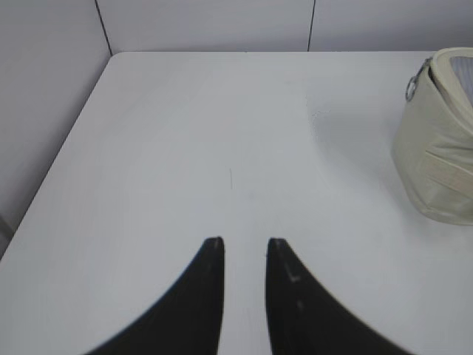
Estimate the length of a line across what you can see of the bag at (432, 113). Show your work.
Physical size ≈ 18.0 cm
Endpoints: (432, 56), (432, 219)
Size in the image = 219 - 56 = 163 px
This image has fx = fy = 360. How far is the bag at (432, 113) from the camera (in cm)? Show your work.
Depth = focal length × physical size / size in the image = 360 × 18.0 / 163 = 39.8 cm
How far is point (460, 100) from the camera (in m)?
0.349
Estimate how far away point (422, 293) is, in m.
0.357
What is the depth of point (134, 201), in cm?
43.9
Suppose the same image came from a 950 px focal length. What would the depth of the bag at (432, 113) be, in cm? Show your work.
Depth = focal length × physical size / size in the image = 950 × 18.0 / 163 = 104.9 cm
